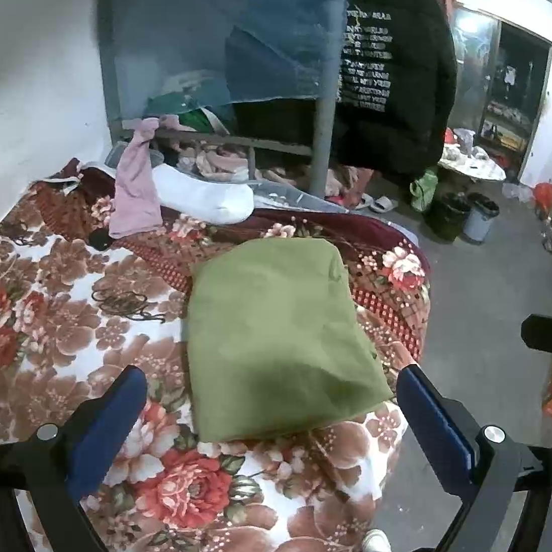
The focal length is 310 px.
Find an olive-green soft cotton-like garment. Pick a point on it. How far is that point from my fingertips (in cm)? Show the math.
Where the fingertips would meet: at (269, 363), depth ≈ 13.1 cm
Olive-green soft cotton-like garment: at (276, 339), depth ≈ 51.3 cm
Forward = object depth - fingertip depth = 51.3 - 13.1 = 38.2 cm
Right of the fingertips ≈ 1.1 cm
Down from the fingertips ≈ 5.9 cm
Total distance = √(forward² + right² + down²) = √(38.2² + 1.1² + 5.9²) = 38.7 cm
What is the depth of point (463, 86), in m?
2.35
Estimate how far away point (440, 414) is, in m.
0.08
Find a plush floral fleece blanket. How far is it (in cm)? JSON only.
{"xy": [13, 314], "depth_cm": 59.2}
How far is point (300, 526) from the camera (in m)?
0.35
